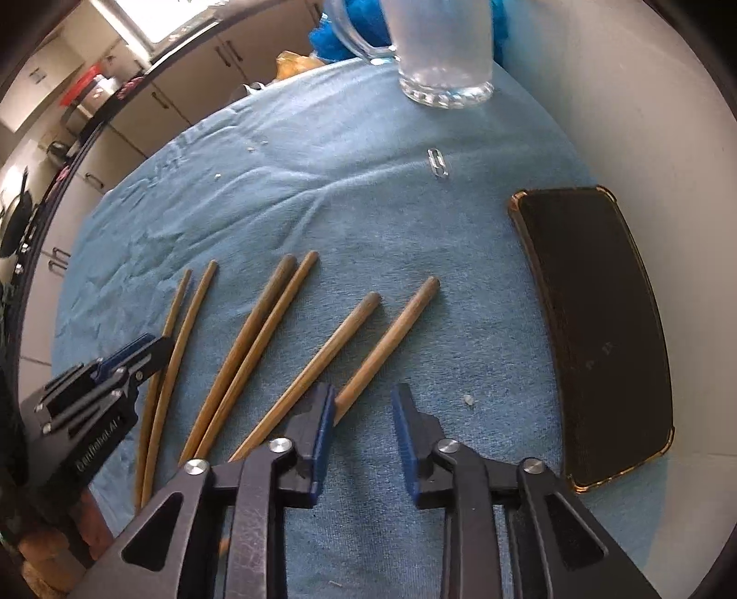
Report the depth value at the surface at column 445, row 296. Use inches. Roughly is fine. 5
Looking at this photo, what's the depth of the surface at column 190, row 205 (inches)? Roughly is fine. 8
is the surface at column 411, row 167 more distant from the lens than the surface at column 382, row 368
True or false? True
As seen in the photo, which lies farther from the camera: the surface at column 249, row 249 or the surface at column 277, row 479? surface at column 249, row 249
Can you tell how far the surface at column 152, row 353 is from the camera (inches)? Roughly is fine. 6
